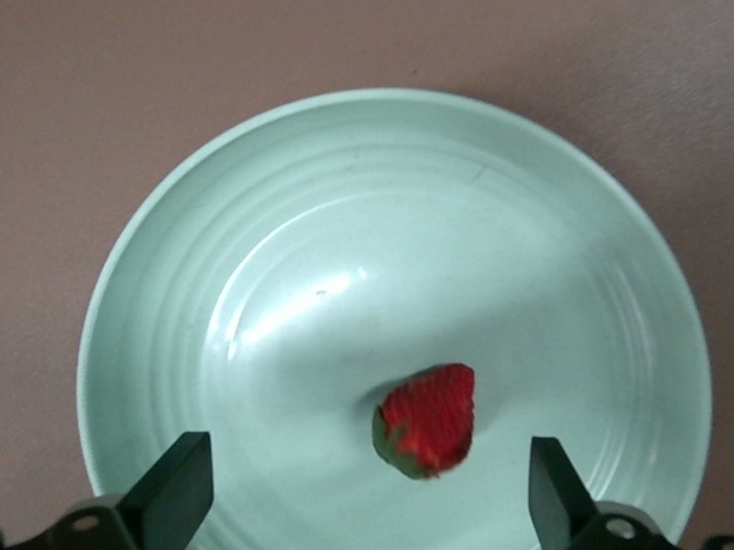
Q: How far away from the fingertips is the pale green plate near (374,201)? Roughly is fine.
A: 3 inches.
